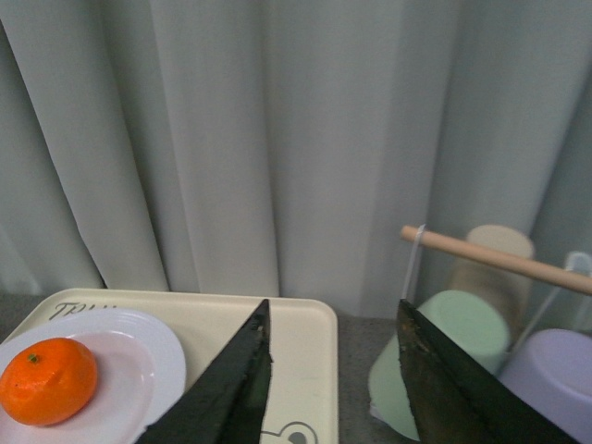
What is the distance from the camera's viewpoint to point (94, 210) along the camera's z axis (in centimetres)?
39.6

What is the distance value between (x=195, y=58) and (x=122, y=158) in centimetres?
14.4

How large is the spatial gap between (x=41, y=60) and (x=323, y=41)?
236 mm

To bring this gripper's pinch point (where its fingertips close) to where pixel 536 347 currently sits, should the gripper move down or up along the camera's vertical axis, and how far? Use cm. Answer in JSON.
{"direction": "down", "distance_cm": 4.9}

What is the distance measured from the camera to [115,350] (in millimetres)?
410

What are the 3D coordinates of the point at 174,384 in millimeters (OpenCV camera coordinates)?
(-125, 161, 374)

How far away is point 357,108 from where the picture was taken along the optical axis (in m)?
0.325

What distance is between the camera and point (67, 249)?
0.453m

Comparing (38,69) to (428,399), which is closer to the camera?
(428,399)

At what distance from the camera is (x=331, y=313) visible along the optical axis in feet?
1.468

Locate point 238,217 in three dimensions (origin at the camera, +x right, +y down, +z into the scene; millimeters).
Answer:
(-62, -10, 395)

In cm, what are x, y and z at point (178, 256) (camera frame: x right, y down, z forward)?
(-14.7, 3.8, 46.1)

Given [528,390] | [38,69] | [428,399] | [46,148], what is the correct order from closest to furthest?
[428,399] < [528,390] < [38,69] < [46,148]

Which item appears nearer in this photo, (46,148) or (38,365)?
(38,365)

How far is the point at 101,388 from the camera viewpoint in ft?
1.219

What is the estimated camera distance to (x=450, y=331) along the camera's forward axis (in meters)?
0.229

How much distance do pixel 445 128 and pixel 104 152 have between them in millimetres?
338

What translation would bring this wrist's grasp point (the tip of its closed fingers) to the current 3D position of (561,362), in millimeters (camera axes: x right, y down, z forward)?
(141, 54, 106)

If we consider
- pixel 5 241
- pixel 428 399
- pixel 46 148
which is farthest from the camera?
pixel 5 241

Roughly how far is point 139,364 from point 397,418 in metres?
0.272

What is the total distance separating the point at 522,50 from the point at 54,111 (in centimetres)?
41.1

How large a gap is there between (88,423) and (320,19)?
415 mm

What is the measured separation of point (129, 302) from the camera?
0.481 m

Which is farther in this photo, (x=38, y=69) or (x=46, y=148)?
(x=46, y=148)

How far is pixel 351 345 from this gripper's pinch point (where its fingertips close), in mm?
347

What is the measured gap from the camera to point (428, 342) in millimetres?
81

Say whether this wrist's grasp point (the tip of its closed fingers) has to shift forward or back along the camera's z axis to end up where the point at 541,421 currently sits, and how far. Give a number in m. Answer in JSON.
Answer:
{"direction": "back", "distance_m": 0.039}
